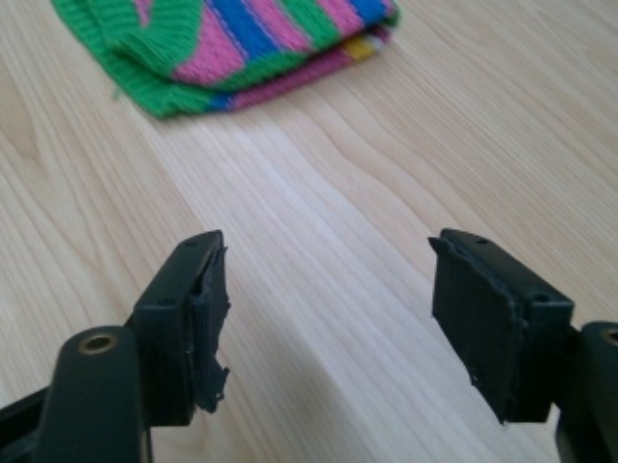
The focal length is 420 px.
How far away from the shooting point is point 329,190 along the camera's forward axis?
0.174m

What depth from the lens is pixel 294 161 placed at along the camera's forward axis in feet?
0.582

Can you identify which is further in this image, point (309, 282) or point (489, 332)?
point (309, 282)

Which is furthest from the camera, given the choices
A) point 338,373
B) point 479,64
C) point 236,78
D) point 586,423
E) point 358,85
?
point 479,64

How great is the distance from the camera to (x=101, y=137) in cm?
16.3

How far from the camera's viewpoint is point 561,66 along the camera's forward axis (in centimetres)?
24.8

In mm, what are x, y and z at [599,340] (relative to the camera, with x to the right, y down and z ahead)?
(45, 17, 66)

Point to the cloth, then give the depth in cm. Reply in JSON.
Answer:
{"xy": [244, 45], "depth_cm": 18.0}

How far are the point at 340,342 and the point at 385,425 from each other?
0.030 m

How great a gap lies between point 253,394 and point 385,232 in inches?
3.15

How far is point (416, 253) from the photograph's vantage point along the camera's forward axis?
0.169m

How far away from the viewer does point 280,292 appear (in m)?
0.150

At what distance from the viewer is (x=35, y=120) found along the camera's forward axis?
6.31 inches

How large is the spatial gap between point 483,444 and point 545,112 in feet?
0.565

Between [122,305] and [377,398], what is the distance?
0.090 metres

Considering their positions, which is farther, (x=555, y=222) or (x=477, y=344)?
(x=555, y=222)

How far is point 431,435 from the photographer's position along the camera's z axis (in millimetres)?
140

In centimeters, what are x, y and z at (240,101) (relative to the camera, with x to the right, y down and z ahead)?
(-3.0, -5.7, 18.1)
